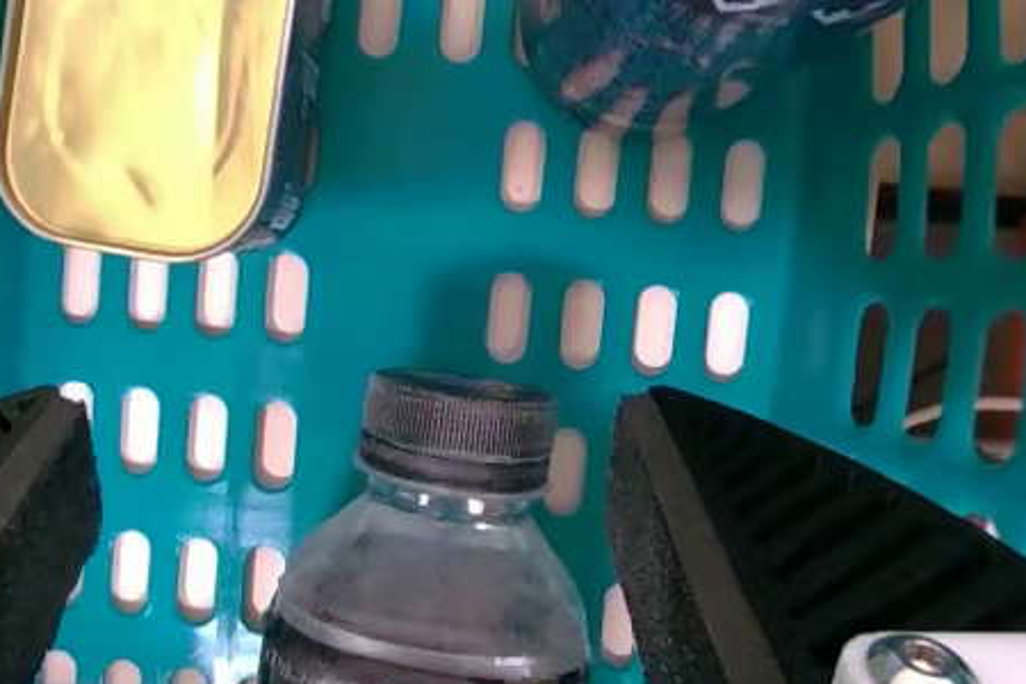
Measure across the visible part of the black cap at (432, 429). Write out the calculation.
Real size ≈ 3.8 cm
Endpoints: (364, 421), (551, 445)
Apparent size = √((551 − 364)² + (445 − 421)²) = 189 px
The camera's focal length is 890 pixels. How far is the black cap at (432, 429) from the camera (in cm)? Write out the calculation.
Distance from the camera = focal length × real size / apparent size = 890 × 3.8 / 189 = 17.9 cm
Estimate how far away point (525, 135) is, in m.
0.219
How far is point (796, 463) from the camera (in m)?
0.101
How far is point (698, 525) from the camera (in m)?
0.092
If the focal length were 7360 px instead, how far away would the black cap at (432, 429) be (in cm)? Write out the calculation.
Distance from the camera = focal length × real size / apparent size = 7360 × 3.8 / 189 = 148.0 cm
